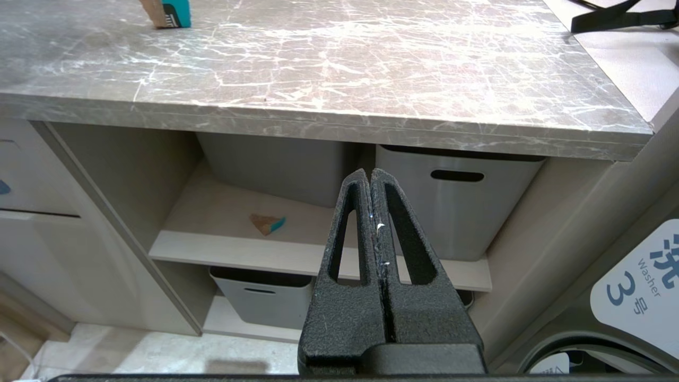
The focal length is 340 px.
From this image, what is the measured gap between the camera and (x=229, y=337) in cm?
103.7

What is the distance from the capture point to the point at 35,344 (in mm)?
991

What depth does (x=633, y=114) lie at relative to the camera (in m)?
0.35

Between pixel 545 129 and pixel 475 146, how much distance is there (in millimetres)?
68

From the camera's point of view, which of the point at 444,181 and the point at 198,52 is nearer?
the point at 198,52

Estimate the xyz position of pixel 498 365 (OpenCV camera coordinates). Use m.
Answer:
(0.372, 0.406, 0.779)

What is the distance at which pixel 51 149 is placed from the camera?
0.49 metres

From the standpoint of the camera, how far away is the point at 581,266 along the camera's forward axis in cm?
48.3

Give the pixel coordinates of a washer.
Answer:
[636,275]

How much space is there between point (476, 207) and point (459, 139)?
10.03 inches

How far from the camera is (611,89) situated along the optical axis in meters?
0.38

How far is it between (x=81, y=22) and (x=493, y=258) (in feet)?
2.72

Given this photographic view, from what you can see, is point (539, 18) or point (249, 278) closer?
point (539, 18)

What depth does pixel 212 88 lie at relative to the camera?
0.38m

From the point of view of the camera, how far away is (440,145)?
363 mm

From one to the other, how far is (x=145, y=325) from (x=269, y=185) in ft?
2.03

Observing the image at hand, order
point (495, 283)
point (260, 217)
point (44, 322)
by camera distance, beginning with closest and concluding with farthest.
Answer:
1. point (495, 283)
2. point (260, 217)
3. point (44, 322)

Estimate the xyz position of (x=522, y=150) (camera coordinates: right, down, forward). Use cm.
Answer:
(19.5, -4.4, 35.8)

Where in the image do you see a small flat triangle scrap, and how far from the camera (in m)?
[266,223], 0.785 m
